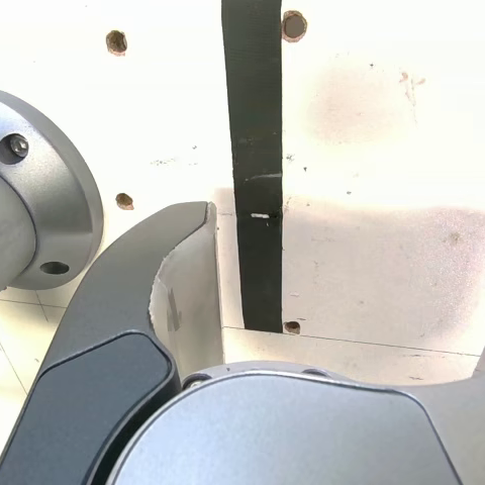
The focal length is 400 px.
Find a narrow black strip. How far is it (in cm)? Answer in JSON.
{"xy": [251, 20], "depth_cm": 13.2}
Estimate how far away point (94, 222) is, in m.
0.186
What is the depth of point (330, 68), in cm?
13.4
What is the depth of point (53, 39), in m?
0.150
